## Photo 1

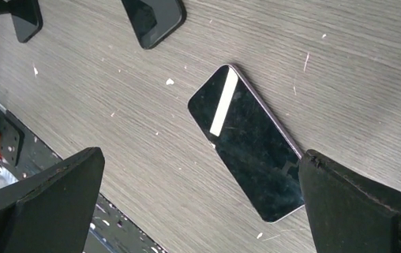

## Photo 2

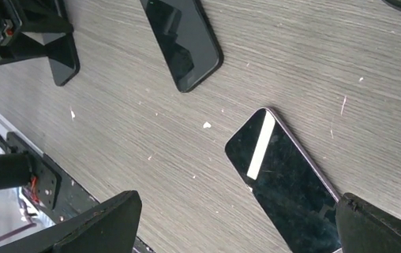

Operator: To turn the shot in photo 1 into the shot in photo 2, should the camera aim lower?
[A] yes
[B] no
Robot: [B]
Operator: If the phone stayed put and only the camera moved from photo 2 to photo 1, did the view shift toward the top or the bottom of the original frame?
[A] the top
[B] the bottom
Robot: [B]
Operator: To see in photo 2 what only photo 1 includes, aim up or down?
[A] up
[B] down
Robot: [B]
